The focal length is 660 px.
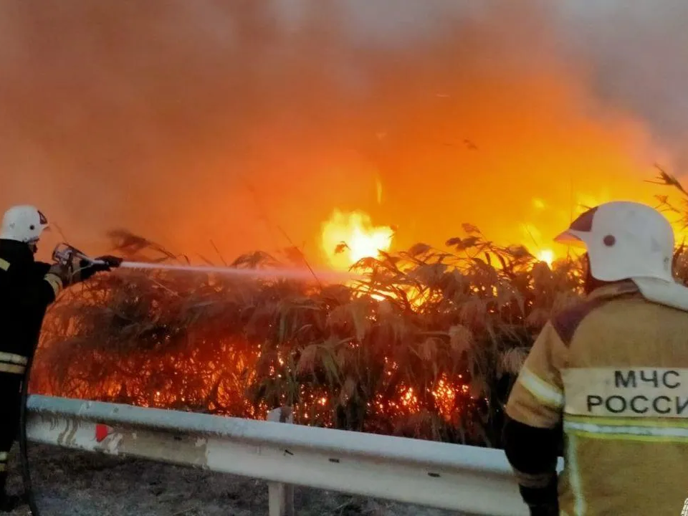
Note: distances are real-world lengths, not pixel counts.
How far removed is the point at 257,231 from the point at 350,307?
3073 mm

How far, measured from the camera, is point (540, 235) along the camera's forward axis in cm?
575

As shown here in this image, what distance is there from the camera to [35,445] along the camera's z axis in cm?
363

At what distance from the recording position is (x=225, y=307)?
380 cm

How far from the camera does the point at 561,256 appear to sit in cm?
455

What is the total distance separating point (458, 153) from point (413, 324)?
3.27m

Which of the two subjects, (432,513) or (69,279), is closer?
(432,513)

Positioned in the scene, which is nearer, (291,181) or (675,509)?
(675,509)

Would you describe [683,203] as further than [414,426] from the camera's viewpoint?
Yes

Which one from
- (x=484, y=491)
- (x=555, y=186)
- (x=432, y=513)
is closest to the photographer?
(x=484, y=491)

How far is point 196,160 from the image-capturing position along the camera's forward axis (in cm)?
660

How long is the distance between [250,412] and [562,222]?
3.47 metres

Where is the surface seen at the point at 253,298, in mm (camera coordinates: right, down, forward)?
(-532, 237, 3838)

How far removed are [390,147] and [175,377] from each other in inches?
140

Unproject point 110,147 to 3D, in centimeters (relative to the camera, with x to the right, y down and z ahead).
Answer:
(-236, -111, 654)

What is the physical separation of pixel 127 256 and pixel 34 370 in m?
1.18

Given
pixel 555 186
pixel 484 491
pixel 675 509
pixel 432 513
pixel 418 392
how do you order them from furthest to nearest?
pixel 555 186
pixel 418 392
pixel 432 513
pixel 484 491
pixel 675 509

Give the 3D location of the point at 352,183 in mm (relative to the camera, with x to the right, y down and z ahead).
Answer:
(79, -730, 6476)

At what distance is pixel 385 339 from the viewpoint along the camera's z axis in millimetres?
3373

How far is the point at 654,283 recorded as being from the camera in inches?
64.5

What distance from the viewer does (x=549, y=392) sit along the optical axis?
65.5 inches

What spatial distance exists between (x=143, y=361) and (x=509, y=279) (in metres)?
2.18

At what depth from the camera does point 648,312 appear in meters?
1.62
